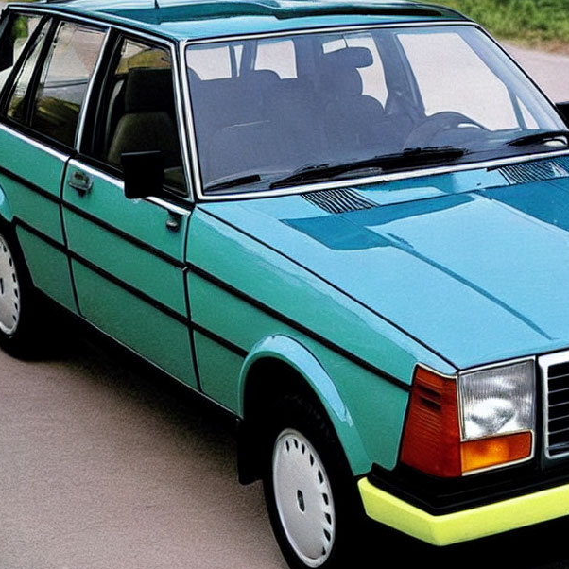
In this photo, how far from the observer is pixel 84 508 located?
5218 millimetres

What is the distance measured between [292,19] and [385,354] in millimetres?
1949

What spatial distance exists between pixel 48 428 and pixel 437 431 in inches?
103

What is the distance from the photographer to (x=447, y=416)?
3.82 metres

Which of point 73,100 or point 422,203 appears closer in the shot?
point 422,203

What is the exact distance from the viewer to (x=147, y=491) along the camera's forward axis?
537 centimetres

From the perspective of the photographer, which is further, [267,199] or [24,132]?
[24,132]

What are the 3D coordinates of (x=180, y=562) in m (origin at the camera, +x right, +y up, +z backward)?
(-0.35, -0.94, -4.77)

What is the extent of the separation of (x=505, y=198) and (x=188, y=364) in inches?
50.4

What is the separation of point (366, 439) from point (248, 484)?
1295 millimetres

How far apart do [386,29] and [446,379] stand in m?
2.18

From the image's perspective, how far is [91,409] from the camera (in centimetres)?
626

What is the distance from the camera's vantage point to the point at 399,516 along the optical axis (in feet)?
12.9

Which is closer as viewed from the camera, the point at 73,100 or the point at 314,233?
the point at 314,233

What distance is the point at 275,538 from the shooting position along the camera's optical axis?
482cm

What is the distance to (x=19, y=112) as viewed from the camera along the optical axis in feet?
21.5

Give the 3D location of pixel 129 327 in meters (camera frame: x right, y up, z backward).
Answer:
(-0.61, -0.17, -5.55)

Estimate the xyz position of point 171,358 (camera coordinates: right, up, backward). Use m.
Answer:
(-0.42, -0.28, -5.27)

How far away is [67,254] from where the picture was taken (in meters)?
5.99

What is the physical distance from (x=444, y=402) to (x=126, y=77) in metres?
2.46

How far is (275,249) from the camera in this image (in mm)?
4555
